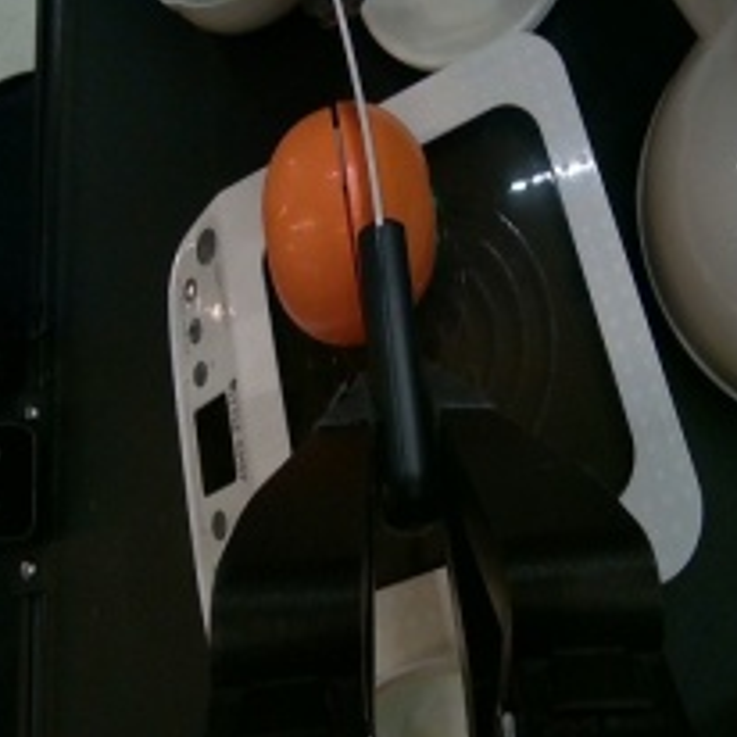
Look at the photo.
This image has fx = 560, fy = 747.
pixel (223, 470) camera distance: 22.3 cm
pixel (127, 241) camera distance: 30.0 cm
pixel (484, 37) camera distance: 23.4 cm
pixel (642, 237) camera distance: 19.7 cm
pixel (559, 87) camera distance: 19.7 cm
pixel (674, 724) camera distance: 6.7 cm
